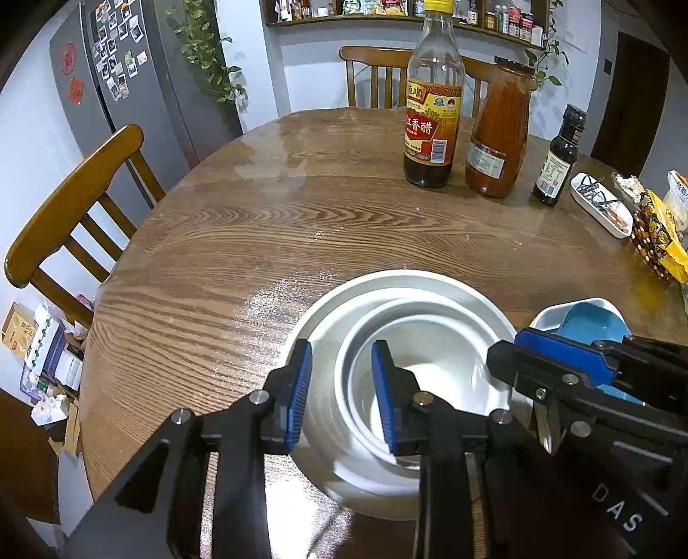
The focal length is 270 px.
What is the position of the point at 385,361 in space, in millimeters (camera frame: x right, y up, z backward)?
(16, -32, -101)

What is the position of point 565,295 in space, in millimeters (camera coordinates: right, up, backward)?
(233, -15, -207)

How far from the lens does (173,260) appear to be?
26.6 cm

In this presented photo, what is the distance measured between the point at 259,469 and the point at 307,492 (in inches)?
4.78

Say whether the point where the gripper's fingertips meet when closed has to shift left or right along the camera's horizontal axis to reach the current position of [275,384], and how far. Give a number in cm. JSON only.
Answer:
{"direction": "left", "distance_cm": 2.4}

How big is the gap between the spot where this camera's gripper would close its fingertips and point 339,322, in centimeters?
1.8

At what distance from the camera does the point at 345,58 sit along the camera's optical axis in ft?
2.791

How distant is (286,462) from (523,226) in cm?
34.8

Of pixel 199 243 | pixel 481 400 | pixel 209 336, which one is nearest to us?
pixel 481 400

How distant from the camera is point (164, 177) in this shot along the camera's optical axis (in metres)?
0.979

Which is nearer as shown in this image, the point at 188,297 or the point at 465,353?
the point at 465,353

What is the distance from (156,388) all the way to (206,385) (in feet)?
0.188

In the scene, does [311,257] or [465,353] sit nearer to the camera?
[465,353]

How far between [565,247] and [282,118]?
613 millimetres

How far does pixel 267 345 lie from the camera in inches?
7.90

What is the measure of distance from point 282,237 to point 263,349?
126 mm

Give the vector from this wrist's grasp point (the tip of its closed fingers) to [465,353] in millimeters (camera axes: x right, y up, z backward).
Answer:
(66, -5, -1)

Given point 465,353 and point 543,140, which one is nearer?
point 465,353

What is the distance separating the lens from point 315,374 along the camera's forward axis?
0.408 ft

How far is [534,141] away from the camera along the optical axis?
447 mm

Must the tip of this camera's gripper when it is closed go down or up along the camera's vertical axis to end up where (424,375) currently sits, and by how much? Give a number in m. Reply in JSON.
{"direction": "down", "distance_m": 0.021}

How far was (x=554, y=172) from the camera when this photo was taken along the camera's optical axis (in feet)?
0.830

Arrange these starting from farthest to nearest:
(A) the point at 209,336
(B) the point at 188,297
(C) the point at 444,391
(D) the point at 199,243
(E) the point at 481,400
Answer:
(D) the point at 199,243, (B) the point at 188,297, (A) the point at 209,336, (C) the point at 444,391, (E) the point at 481,400

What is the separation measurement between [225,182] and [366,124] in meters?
0.296

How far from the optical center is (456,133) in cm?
25.2

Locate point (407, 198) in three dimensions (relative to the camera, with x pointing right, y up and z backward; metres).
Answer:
(0.075, 0.100, -0.302)

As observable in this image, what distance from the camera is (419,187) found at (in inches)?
12.47
